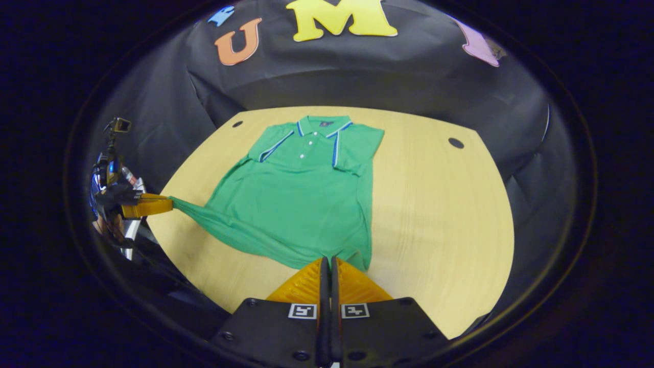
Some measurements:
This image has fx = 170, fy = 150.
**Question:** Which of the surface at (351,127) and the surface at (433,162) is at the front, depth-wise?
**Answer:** The surface at (433,162)

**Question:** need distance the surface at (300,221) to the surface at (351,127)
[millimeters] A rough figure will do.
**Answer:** 345 millimetres

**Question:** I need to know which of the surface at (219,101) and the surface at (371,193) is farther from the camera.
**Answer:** The surface at (219,101)

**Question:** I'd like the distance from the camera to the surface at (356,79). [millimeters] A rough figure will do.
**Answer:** 435 millimetres

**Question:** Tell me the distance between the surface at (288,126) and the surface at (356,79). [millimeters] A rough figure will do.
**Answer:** 299 millimetres

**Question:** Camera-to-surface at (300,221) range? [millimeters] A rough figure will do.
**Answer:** 285 millimetres

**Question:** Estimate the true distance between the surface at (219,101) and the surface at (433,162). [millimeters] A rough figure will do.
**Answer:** 1030 millimetres

